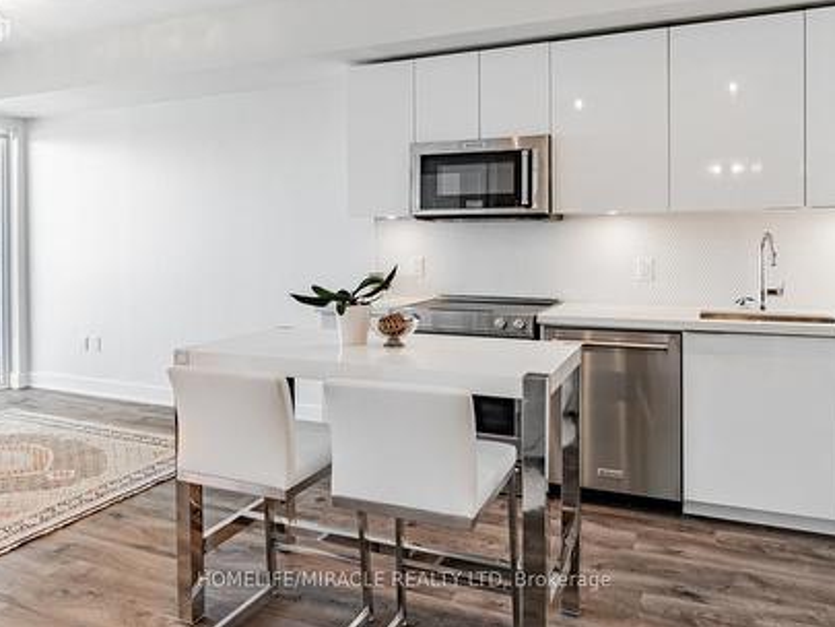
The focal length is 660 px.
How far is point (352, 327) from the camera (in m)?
2.352
